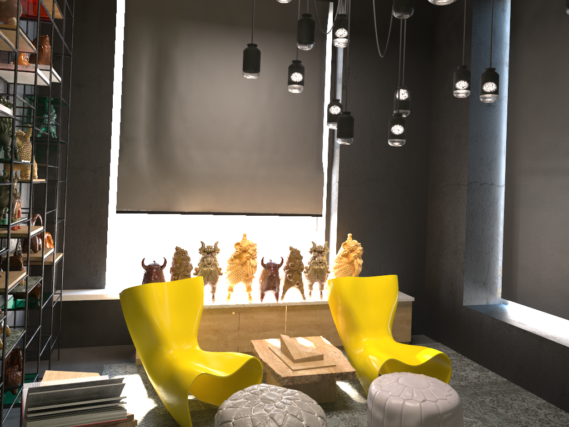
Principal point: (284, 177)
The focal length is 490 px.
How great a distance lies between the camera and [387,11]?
5.45 meters

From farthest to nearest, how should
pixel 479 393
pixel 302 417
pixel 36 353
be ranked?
1. pixel 36 353
2. pixel 479 393
3. pixel 302 417

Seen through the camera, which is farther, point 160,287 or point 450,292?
point 450,292

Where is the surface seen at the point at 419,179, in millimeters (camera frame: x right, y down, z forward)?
(1526, 16, 5565)

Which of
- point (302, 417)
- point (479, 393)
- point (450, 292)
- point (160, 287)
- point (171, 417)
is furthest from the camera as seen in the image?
point (450, 292)

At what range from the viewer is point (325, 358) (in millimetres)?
3783

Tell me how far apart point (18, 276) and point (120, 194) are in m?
2.10

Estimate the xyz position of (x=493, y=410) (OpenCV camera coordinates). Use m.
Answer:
(1.58, 1.75, 3.70)

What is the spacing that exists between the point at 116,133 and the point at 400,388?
144 inches

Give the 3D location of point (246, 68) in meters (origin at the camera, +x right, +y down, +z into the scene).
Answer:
(-0.26, -0.76, 3.39)

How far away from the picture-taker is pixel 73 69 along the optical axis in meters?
4.73

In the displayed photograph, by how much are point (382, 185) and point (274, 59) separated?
1.81 meters

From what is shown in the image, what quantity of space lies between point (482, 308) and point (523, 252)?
0.68 meters

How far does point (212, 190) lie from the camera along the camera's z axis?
201 inches

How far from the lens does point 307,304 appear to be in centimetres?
472

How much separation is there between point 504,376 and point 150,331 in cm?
309

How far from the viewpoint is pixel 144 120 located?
4925 mm

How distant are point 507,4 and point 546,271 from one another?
8.91ft

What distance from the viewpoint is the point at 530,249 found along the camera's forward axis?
15.3 ft

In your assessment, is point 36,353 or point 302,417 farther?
point 36,353

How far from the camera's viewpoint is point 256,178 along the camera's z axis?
5241mm

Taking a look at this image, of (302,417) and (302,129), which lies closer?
(302,417)

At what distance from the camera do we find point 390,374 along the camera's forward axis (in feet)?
11.2
